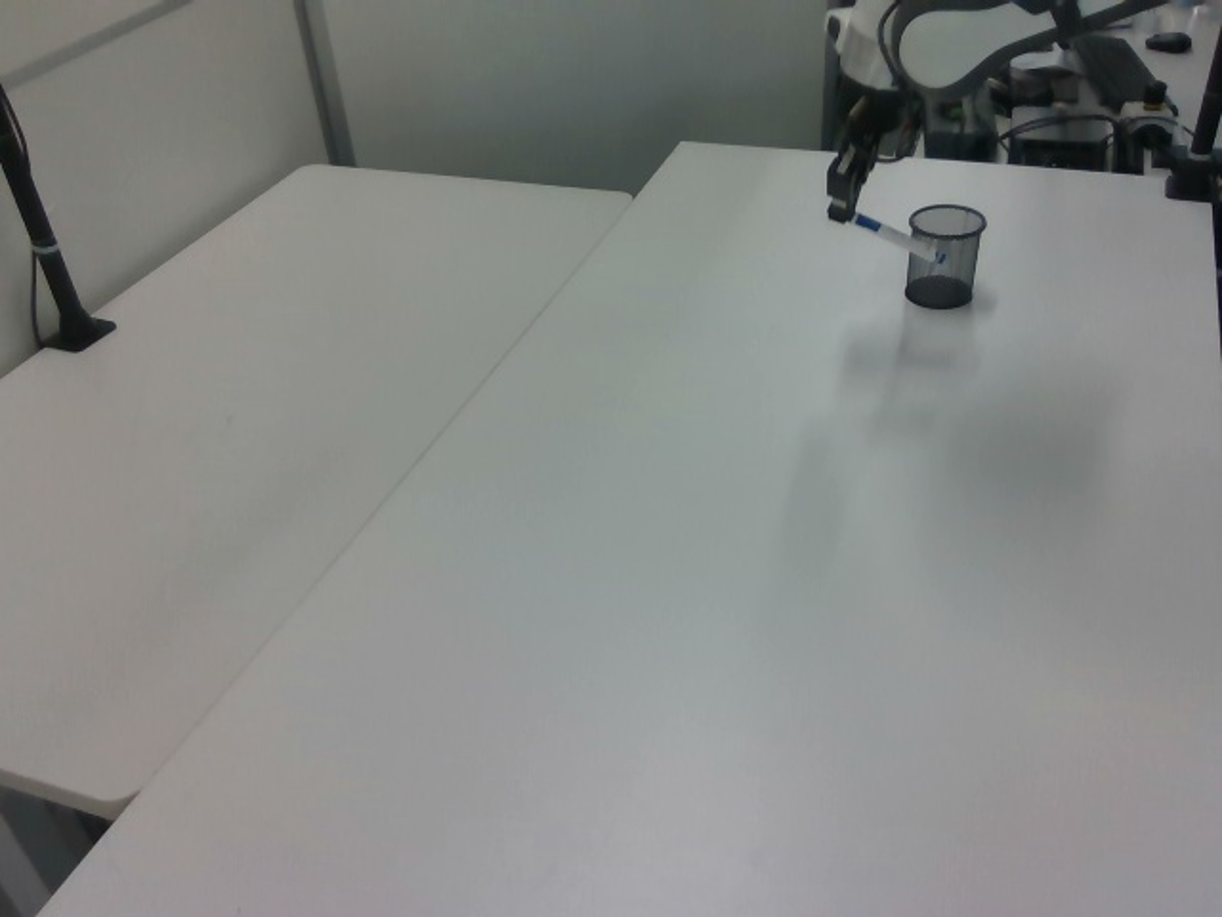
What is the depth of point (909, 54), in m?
1.027
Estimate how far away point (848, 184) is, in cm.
123.6
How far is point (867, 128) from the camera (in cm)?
120.9
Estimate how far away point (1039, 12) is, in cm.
95.9
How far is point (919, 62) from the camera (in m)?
1.025
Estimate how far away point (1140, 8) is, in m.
0.925
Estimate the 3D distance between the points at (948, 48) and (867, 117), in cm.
19.7
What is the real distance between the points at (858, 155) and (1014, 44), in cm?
26.1
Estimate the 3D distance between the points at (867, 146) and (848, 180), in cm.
5.0
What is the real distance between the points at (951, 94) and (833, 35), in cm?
22.1
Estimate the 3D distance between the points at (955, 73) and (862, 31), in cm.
15.9
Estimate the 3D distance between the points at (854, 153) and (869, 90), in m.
0.065
